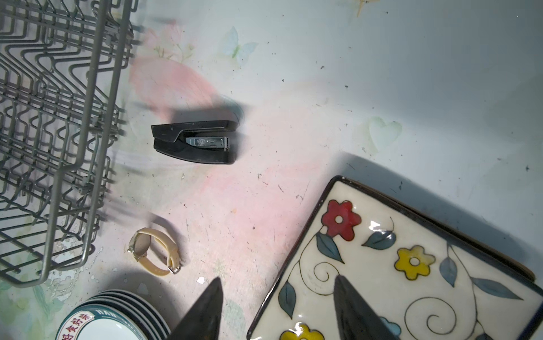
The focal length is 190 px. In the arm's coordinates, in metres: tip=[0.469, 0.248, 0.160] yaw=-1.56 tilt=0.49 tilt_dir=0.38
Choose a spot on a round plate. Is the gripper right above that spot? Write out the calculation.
Round plate: at (93, 321)
Spot straight below the gripper: (296, 219)
Error right in the picture ≈ -0.278 m
Error up in the picture ≈ -0.139 m
Picture right, in the arm's axes = (cos(yaw), sin(yaw)) = (cos(-1.56), sin(-1.56)) = (0.011, -1.000)
Picture up, in the arm's axes = (-sin(yaw), cos(yaw)) = (1.000, 0.011)
Move = error right × picture right + error up × picture up = -0.278 × (0.011, -1.000) + (-0.139) × (1.000, 0.011) = (-0.142, 0.276) m
Goal = tip + move = (0.469, 0.248) + (-0.142, 0.276) = (0.327, 0.524) m
Length of the move = √((-0.142)² + 0.276²) = 0.310 m
Lined up (within 0.02 m)? 0.310 ≥ 0.02, so no
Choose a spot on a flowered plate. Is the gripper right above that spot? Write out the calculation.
Flowered plate: at (442, 288)
Spot straight below the gripper: (296, 219)
Error right in the picture ≈ 0.142 m
Error up in the picture ≈ -0.051 m
Picture right, in the arm's axes = (cos(yaw), sin(yaw)) = (cos(-1.56), sin(-1.56)) = (0.011, -1.000)
Picture up, in the arm's axes = (-sin(yaw), cos(yaw)) = (1.000, 0.011)
Move = error right × picture right + error up × picture up = 0.142 × (0.011, -1.000) + (-0.051) × (1.000, 0.011) = (-0.049, -0.143) m
Goal = tip + move = (0.469, 0.248) + (-0.049, -0.143) = (0.420, 0.105) m
Length of the move = √((-0.049)² + (-0.143)²) = 0.151 m
Lined up (within 0.02 m)? 0.151 ≥ 0.02, so no
